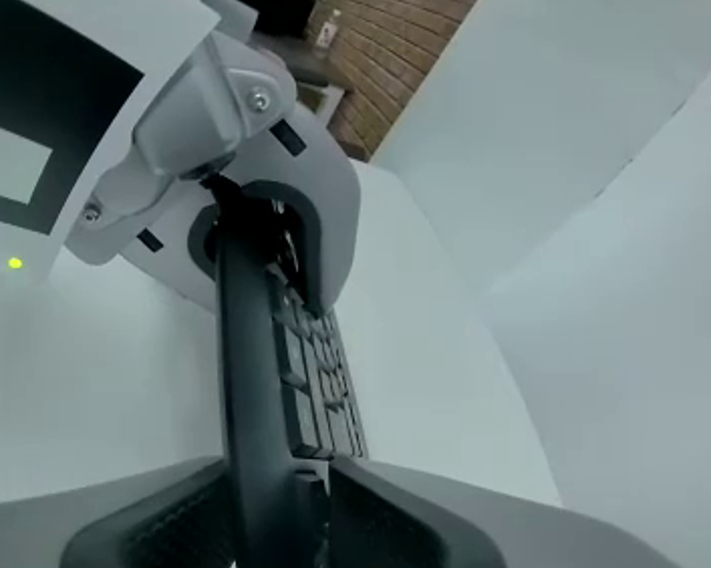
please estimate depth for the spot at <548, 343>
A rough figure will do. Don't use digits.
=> thirty-six centimetres
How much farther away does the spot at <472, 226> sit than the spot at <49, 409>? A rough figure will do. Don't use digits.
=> thirty-five centimetres
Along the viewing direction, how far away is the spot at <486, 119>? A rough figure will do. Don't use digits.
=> forty-five centimetres
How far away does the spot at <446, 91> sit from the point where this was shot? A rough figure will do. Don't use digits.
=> fifty-one centimetres
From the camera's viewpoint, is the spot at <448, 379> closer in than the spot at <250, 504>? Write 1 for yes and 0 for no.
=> 0
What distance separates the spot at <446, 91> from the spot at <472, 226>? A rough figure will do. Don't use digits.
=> twenty-seven centimetres
